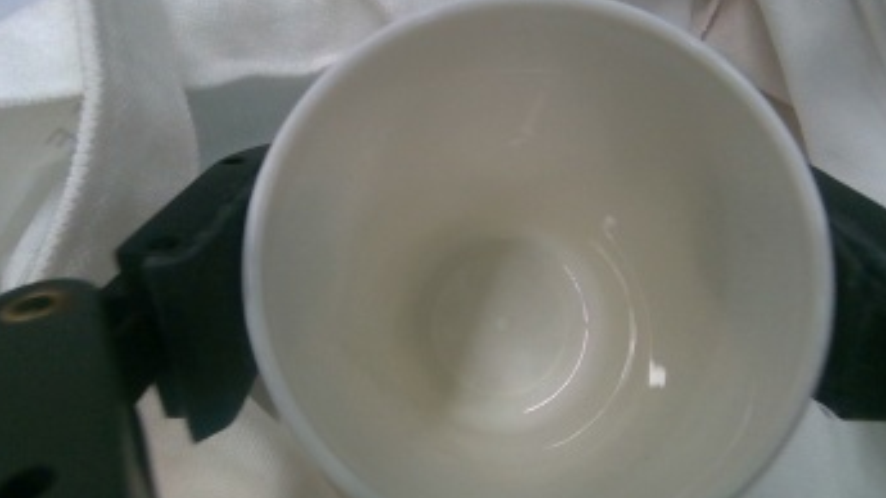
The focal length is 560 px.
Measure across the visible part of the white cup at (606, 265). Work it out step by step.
Real span: about 7.9 cm
Opposite edges: (245, 265), (828, 265)
Span in pixels = 828 - 245 = 583 px
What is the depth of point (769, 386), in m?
0.077
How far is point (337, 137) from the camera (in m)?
0.088
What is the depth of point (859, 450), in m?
0.146
